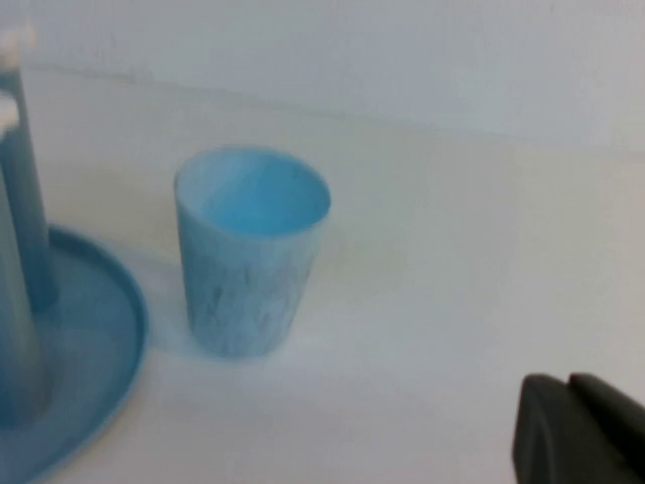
**Question:** What would you say the width of the light blue cup at (252,247) is?
[A] 67 mm
[B] 104 mm
**Answer:** [A]

**Question:** How long is the light blue cup at (252,247) at its longest point?
[A] 112 mm
[B] 32 mm
[C] 60 mm
**Answer:** [A]

**Question:** How far into the scene is the light blue cup at (252,247), counting from the camera?
[A] 495 mm
[B] 150 mm
[C] 273 mm
**Answer:** [C]

